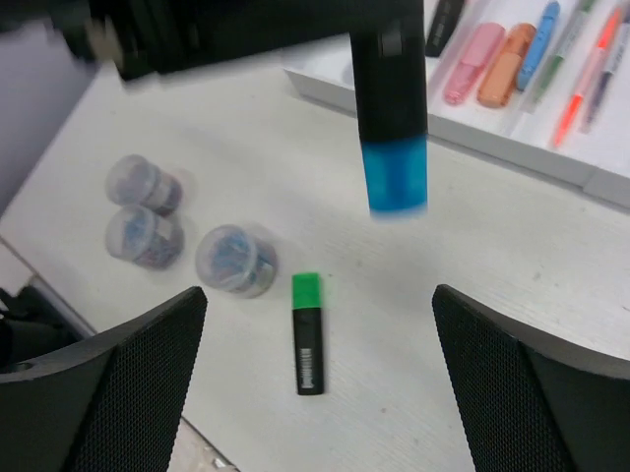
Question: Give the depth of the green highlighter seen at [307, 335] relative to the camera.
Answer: The green highlighter seen at [307, 335] sits about 33.2 centimeters away.

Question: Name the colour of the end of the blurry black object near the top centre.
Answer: Bright blue

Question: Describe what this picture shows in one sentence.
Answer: Two dark gripper fingers reach over a white table with a black and green marker-like object, three small clear containers and a white tray of pens and markers, while a blurry black object with a blue end hangs in the foreground.

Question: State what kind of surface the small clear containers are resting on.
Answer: They are on a plain white tabletop.

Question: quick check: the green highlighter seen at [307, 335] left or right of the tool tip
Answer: Left, judging by the image.

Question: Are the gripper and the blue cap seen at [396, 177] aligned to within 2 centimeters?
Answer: no

